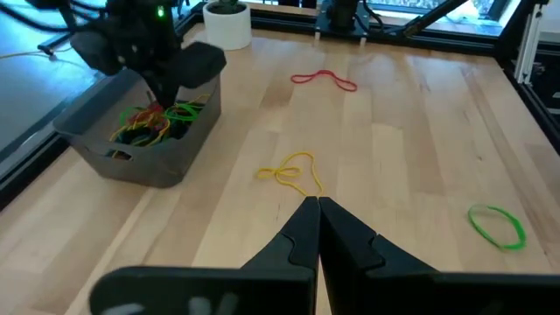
is point (453,221) behind point (187,38) depth-wise
Yes or no?
=> No.
Who's closer to the camera, point (545,150) or point (54,103)?
=> Point (545,150).
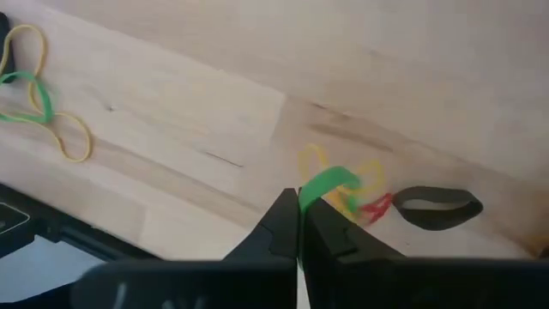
is point (446,88) behind point (98,109) depth-wise
Yes or no?
=> No.
Who's closer to the camera, point (12,194) or point (425,150)?
=> Point (425,150).
